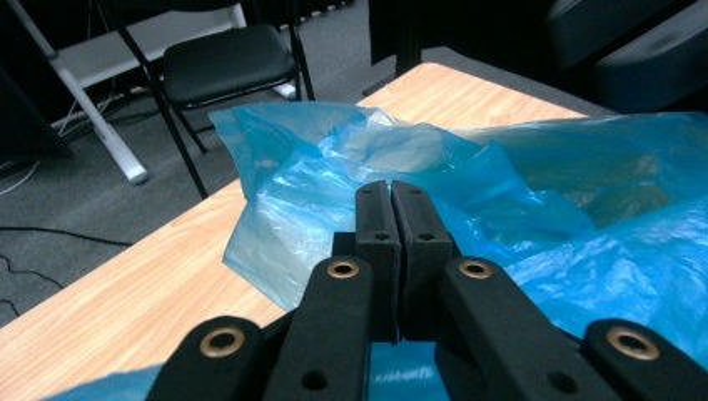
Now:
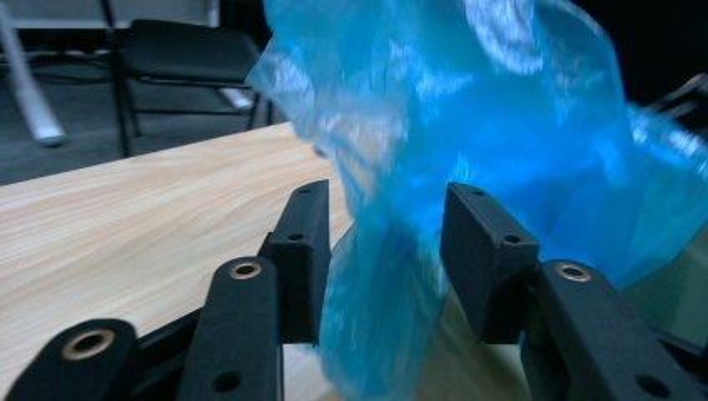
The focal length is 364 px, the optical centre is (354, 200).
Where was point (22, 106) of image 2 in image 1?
[111, 153]
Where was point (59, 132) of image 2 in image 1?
[142, 170]
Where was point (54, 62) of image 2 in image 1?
[124, 103]
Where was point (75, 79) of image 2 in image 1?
[143, 114]
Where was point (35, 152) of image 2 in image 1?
[131, 192]
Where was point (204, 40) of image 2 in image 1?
[232, 47]
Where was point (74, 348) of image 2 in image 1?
on the gripper
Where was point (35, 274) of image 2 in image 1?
[108, 370]
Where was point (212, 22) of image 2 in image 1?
[240, 20]
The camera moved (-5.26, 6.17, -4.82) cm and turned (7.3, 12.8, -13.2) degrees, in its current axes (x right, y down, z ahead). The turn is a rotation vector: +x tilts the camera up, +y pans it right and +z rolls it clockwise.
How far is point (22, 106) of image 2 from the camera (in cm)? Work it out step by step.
Same point in image 1: (111, 153)
Lens distortion: small
Without the rotation = (111, 153) rotated by (-7.3, -12.8, 13.2) degrees = (-6, 121)
Parallax in x = -6 − 22 = -28 px
Pixels from centre = -6 − 354 = -360 px
Depth = (focal length × move right − pixels from centre × move ahead) ÷ parallax = (364 × (-5.26) − (-360) × (-4.82)) ÷ (-28) = (-1914.64 − 1735.2) ÷ (-28) = -3649.84 ÷ (-28) = 130.4 cm
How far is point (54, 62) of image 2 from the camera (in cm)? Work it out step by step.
Same point in image 1: (124, 103)
Lens distortion: small
Without the rotation = (124, 103) rotated by (-7.3, -12.8, 13.2) degrees = (32, 72)
Parallax in x = 32 − 54 = -22 px
Pixels from centre = 32 − 354 = -322 px
Depth = (focal length × move right − pixels from centre × move ahead) ÷ parallax = (364 × (-5.26) − (-322) × (-4.82)) ÷ (-22) = (-1914.64 − 1552.04) ÷ (-22) = -3466.68 ÷ (-22) = 157.6 cm
